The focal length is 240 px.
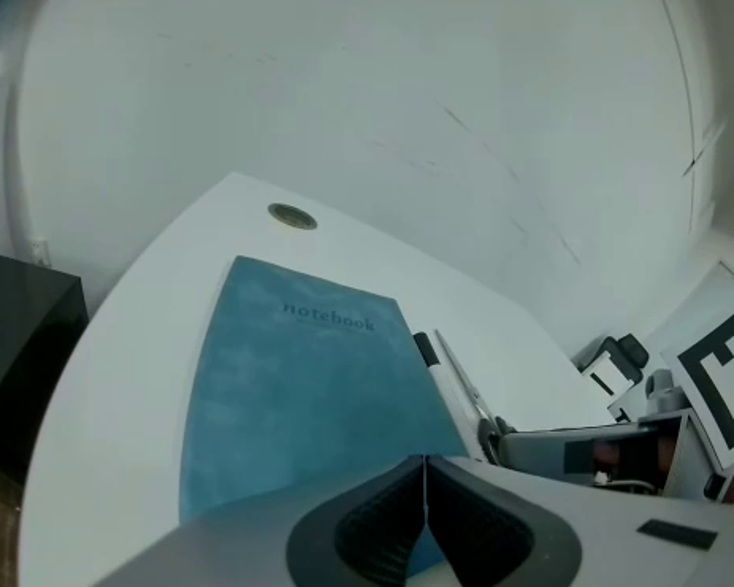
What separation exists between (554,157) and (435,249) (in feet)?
1.658

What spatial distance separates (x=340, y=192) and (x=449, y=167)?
0.968 feet

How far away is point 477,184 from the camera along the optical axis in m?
0.636

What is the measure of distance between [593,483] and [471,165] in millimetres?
727

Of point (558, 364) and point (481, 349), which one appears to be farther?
point (558, 364)

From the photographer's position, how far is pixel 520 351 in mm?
358

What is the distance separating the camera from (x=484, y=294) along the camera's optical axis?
531 mm

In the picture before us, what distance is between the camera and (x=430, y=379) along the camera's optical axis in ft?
0.553

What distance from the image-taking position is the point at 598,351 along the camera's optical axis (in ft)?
4.645

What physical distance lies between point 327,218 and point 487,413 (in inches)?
13.83

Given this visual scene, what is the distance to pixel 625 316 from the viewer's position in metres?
1.298

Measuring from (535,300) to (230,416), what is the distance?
4.074 ft

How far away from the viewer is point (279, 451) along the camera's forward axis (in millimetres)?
89

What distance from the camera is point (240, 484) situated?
0.239 ft

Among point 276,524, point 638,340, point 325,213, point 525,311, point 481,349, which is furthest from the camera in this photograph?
point 638,340

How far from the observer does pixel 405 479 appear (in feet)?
0.248

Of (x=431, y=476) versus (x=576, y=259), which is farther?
(x=576, y=259)

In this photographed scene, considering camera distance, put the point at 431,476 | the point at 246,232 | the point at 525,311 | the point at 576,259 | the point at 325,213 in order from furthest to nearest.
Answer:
the point at 576,259, the point at 525,311, the point at 325,213, the point at 246,232, the point at 431,476

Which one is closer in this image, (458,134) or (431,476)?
(431,476)

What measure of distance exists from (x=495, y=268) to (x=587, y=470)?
86.5cm

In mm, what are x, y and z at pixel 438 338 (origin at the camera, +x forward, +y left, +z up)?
(254, -79, -50)

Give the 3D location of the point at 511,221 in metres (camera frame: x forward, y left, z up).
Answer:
(0.717, -0.474, 0.264)

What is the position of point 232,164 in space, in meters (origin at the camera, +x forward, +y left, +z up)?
(0.511, 0.309, 0.294)
